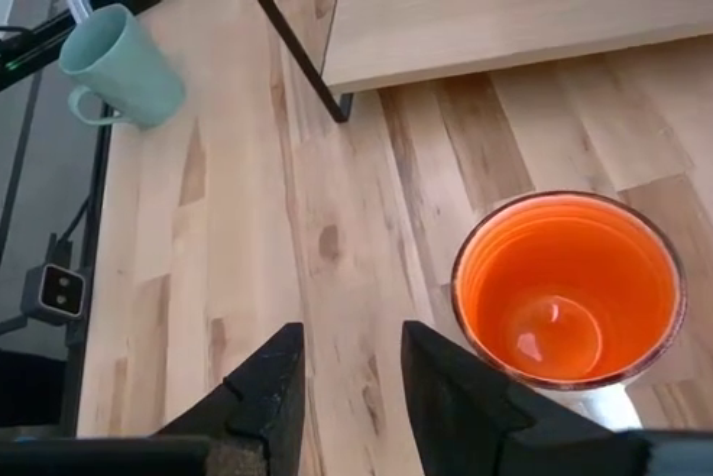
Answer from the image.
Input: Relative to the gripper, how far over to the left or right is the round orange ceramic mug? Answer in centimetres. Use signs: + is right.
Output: +13.1
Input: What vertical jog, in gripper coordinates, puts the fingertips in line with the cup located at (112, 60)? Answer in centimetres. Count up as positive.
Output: +7.9
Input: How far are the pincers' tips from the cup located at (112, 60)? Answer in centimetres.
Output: 44.2
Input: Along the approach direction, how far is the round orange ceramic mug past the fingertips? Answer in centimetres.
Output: 14.2
